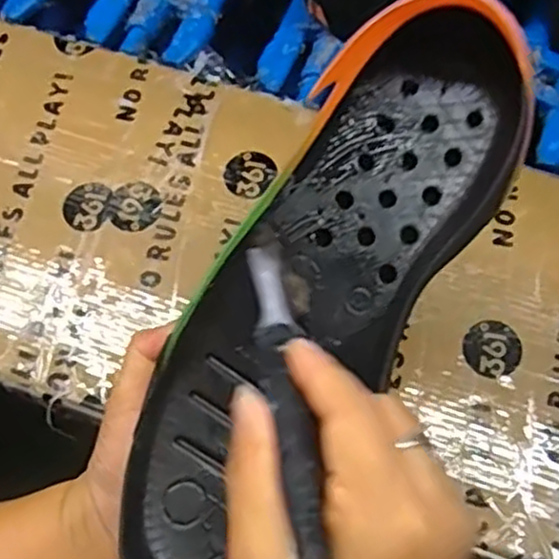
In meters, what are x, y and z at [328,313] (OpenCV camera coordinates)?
(0.021, 0.014, 0.310)

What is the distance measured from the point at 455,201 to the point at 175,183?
0.227m

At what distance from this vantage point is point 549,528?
0.373 metres

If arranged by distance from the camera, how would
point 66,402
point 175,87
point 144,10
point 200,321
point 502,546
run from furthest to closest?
point 144,10, point 175,87, point 66,402, point 502,546, point 200,321

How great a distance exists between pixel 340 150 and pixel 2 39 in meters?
0.326

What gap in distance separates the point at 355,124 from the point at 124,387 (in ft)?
0.517

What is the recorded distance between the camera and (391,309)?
0.969 feet

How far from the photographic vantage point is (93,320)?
1.430 feet

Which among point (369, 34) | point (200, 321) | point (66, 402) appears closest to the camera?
point (369, 34)

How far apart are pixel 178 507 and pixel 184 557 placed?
0.80 inches

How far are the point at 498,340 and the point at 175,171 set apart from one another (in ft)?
0.745

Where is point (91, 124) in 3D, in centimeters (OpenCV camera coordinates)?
(-12.5, -10.3, 49.3)

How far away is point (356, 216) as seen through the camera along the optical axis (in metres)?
0.308

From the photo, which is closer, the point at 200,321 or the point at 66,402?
the point at 200,321

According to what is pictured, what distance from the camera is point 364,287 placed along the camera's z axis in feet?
0.996

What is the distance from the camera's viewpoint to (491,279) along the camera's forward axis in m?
0.430

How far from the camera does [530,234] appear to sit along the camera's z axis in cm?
44.1

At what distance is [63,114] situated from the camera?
0.498 m

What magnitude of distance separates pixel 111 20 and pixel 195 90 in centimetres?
14.1

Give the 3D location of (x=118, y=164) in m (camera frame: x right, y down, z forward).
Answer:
(-0.104, -0.074, 0.479)

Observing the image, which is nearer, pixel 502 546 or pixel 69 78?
pixel 502 546

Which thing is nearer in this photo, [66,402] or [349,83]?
[349,83]

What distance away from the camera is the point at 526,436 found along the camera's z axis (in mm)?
393
